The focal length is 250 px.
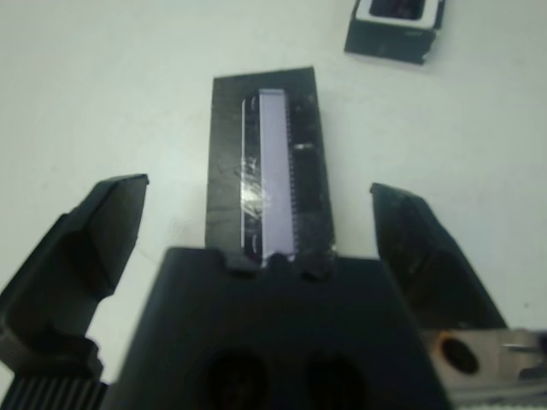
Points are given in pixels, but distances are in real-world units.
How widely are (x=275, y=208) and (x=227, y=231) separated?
2.3 centimetres

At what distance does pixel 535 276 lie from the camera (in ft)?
0.361

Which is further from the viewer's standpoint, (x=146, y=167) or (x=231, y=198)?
(x=146, y=167)

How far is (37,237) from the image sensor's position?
0.151m

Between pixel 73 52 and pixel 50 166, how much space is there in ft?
0.357

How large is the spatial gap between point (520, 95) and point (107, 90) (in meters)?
0.270

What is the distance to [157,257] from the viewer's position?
0.448 ft

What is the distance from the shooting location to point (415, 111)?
14.6cm

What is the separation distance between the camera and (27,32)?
227mm

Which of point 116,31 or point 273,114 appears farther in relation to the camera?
point 116,31

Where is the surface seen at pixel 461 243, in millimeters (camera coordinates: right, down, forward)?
(97, 18, 119)

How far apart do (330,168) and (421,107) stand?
0.217 ft

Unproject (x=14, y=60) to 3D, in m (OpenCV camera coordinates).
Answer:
(-0.218, -0.130, 0.215)

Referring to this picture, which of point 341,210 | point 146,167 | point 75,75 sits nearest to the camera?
point 341,210

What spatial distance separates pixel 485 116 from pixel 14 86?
33.9 cm

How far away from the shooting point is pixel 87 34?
0.212 meters

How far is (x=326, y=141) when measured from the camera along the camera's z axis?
14.7 cm

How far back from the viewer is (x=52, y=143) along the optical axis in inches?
6.93

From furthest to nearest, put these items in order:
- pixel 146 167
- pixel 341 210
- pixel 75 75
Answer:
pixel 75 75
pixel 146 167
pixel 341 210

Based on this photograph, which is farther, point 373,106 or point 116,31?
point 116,31

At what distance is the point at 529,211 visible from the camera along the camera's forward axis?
0.120 meters

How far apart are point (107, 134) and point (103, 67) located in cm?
6.6

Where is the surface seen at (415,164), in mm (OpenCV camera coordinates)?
(85, -23, 135)
